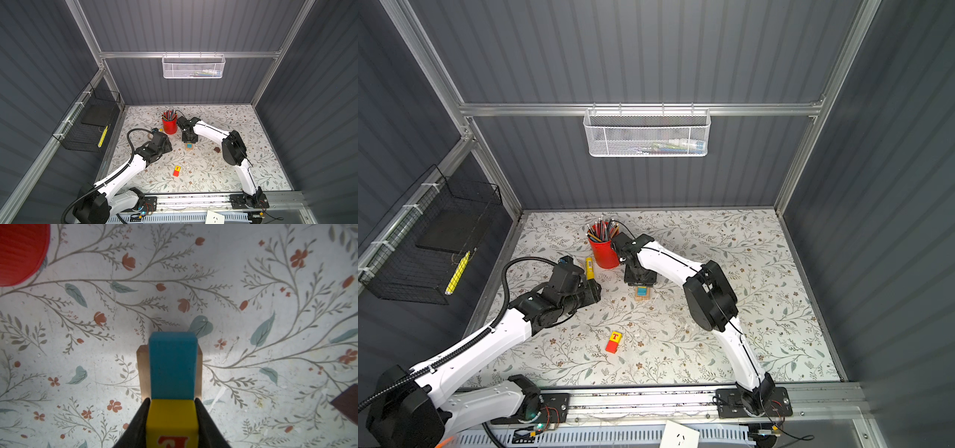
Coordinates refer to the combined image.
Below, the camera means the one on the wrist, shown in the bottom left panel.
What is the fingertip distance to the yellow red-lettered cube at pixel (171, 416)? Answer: The yellow red-lettered cube at pixel (171, 416) is 0.9 in away.
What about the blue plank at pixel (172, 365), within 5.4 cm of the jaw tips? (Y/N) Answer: Y
